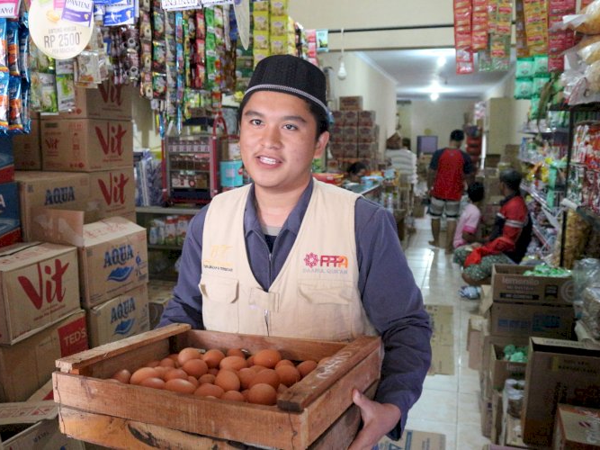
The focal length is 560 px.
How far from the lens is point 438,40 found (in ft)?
23.9

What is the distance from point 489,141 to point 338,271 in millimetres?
12080

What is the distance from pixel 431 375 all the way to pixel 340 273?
307cm

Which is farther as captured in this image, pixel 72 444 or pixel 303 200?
pixel 72 444

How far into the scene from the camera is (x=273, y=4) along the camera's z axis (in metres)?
4.62

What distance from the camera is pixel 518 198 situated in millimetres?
5843

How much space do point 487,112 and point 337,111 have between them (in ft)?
14.9

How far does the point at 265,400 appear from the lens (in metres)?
1.11

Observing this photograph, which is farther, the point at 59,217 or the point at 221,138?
the point at 221,138

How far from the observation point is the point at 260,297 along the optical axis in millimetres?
1541

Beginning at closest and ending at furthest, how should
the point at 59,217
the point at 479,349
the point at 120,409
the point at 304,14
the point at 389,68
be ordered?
the point at 120,409
the point at 59,217
the point at 479,349
the point at 304,14
the point at 389,68

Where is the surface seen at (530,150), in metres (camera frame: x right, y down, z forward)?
(3.14, -1.01, 7.77)

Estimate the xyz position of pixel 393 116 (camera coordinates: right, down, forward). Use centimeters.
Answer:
(315, -366, 1911)

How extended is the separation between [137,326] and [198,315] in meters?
1.84

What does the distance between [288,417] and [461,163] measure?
28.9 feet

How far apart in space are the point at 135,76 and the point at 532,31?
2896mm

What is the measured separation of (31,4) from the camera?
2.20 m

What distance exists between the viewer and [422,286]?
6.86 m

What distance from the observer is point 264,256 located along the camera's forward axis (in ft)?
5.19

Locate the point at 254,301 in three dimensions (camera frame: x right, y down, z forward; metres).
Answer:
(-0.13, 0.21, 1.55)

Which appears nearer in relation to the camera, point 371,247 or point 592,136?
point 371,247

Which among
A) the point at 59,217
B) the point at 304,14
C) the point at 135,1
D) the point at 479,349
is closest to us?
the point at 135,1

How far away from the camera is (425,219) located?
12.9 metres
